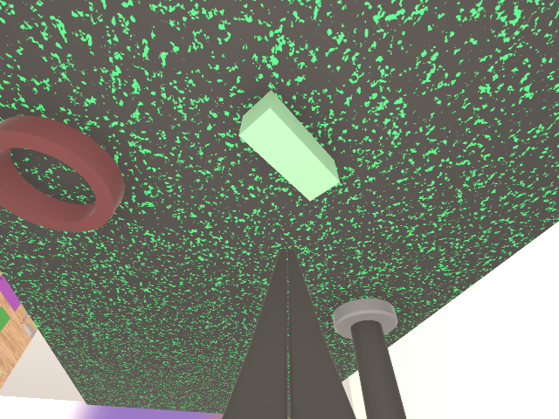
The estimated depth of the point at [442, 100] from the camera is 206mm.
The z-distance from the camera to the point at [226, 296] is 389mm.
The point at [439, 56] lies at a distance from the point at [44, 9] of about 246mm.
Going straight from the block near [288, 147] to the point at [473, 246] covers 257mm.
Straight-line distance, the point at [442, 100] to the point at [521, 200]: 148mm.
